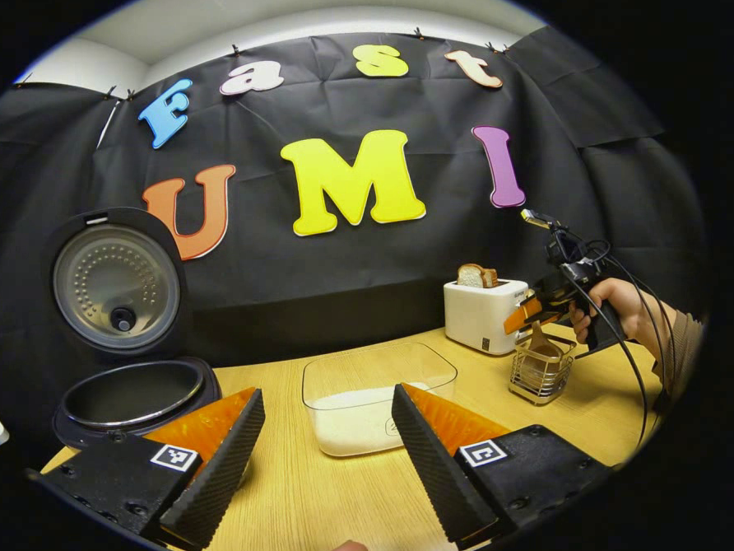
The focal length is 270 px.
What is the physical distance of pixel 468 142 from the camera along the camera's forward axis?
0.608 m

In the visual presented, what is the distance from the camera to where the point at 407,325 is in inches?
26.73

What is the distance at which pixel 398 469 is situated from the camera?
21.3cm

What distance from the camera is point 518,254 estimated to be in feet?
2.154

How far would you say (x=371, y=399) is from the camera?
34.4cm

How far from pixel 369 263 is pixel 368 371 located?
0.286 metres

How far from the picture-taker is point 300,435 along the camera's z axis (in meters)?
0.296

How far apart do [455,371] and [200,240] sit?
65.2 cm

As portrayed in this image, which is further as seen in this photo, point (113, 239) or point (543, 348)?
point (543, 348)

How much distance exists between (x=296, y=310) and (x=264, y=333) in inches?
4.38

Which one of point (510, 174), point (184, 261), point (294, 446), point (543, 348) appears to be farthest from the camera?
point (510, 174)

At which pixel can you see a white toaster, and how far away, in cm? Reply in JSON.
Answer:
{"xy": [485, 313], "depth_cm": 47.8}

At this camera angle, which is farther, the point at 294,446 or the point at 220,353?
the point at 220,353

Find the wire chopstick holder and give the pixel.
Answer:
[539, 371]

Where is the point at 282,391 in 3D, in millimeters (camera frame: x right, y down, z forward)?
(-158, 258, 441)

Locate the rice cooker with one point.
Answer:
(133,395)

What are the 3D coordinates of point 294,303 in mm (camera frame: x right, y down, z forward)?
(-171, 76, 602)

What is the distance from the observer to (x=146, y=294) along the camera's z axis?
25.0 cm

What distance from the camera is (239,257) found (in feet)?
1.919

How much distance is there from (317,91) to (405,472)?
968 mm
